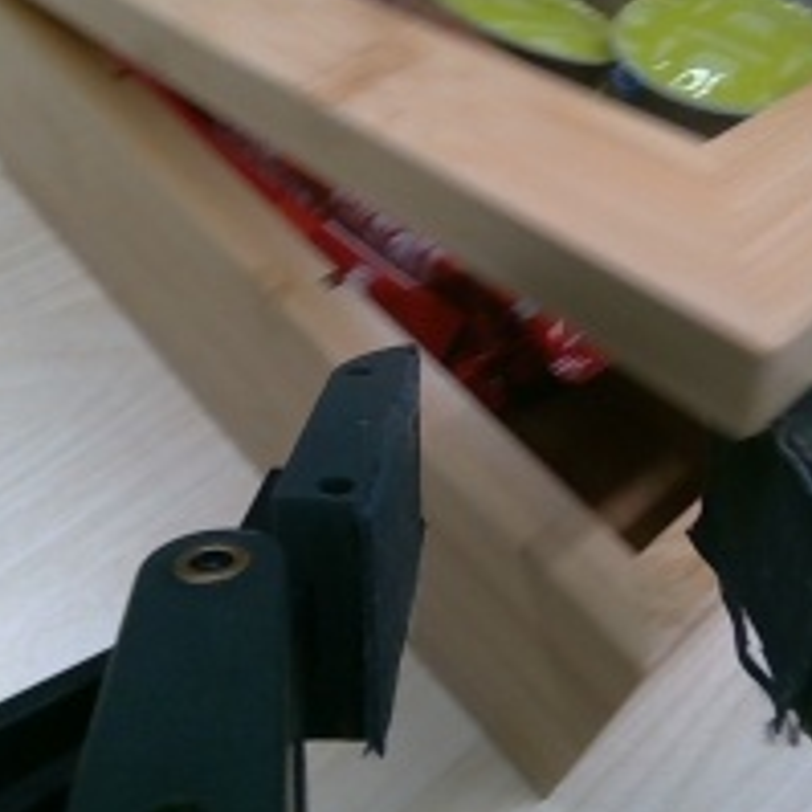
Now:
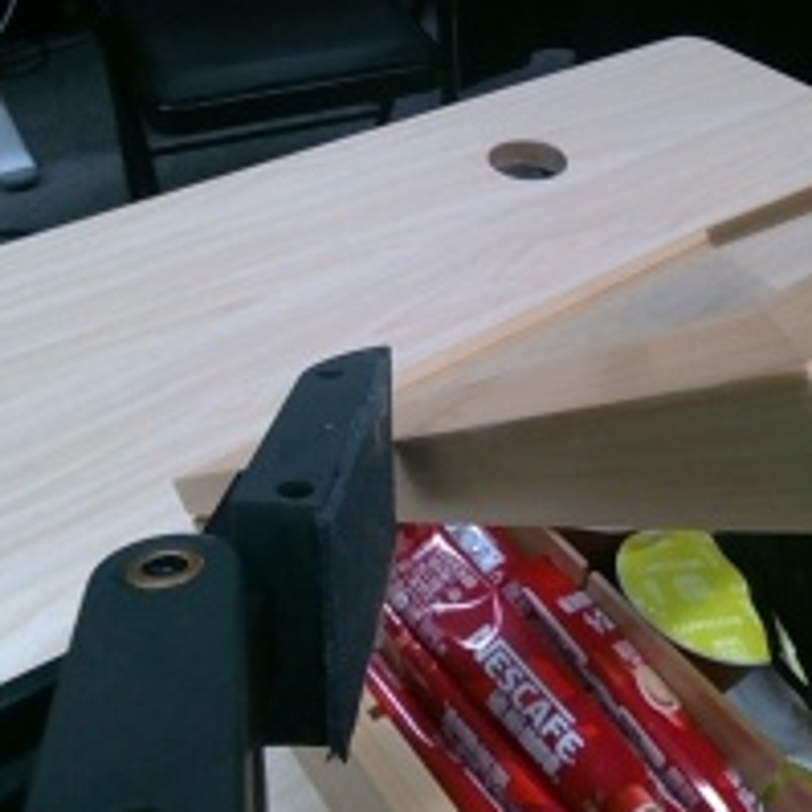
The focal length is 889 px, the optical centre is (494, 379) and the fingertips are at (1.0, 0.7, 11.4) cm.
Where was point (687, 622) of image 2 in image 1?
[503, 21]
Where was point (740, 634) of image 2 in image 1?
[566, 39]
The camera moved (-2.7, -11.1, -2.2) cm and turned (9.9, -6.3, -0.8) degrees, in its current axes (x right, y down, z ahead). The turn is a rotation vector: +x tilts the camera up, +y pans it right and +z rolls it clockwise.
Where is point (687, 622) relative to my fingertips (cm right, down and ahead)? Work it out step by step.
In image 1: (503, 21)
Lens distortion: small
With the camera's turn undone = (503, 21) rotated by (-9.9, 6.3, 0.8) degrees = (602, 189)
Parallax in y = 189 - 622 = -433 px
Pixels from centre = 189 - 379 = -190 px
Depth = (focal length × move down - pixels from centre × move ahead) / parallax = (889 × (-11.1) - (-190) × (-2.2)) / (-433) = (-9867.9 - 418) / (-433) = -10285.9 / (-433) = 23.8 cm
Right of the camera = (x - centre x) × depth / focal length = (687 - 494) × 23.8 / 889 = 5.2 cm
Down from the camera = (y - centre y) × depth / focal length = (622 - 379) × 23.8 / 889 = 6.5 cm
From the fingertips = (right, down, depth) - fingertips = (5.2, 6.5, 23.8) - (1.0, 0.7, 11.4) = (4.2, 5.8, 12.4) cm
Between the fingers? no
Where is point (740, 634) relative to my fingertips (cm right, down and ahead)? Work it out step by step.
In image 1: (566, 39)
Lens distortion: small
With the camera's turn undone = (566, 39) rotated by (-9.9, 6.3, 0.8) degrees = (663, 204)
Parallax in y = 204 - 634 = -430 px
Pixels from centre = 204 - 379 = -175 px
Depth = (focal length × move down - pixels from centre × move ahead) / parallax = (889 × (-11.1) - (-175) × (-2.2)) / (-430) = (-9867.9 - 385) / (-430) = -10252.9 / (-430) = 23.8 cm
Right of the camera = (x - centre x) × depth / focal length = (740 - 494) × 23.8 / 889 = 6.6 cm
Down from the camera = (y - centre y) × depth / focal length = (634 - 379) × 23.8 / 889 = 6.8 cm
From the fingertips = (right, down, depth) - fingertips = (6.6, 6.8, 23.8) - (1.0, 0.7, 11.4) = (5.6, 6.1, 12.4) cm
Between the fingers? no
